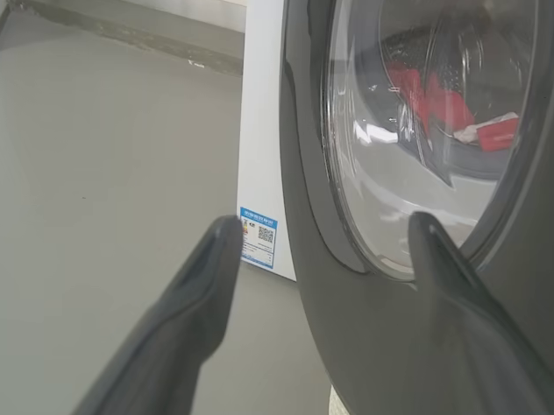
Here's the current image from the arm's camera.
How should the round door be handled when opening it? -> Make sure the machine has stopped and the door is unlocked, then pull it gently by its edge without forcing it.
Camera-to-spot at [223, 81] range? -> 1265 millimetres.
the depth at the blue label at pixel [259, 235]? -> 685 millimetres.
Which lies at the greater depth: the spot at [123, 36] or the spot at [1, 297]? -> The spot at [123, 36].
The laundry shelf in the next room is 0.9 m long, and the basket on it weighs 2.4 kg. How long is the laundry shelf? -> 0.9 m
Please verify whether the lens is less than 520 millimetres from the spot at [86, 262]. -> No.
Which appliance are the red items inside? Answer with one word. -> Washer
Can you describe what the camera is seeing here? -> The view looks past two dark, blurry gripper fingers at a front-loading washing machine with a round clear door and a dark grey rim. Some red and white items are visible through the door. A sticker is on the white body of the machine, and a plain grey floor fills the left side.
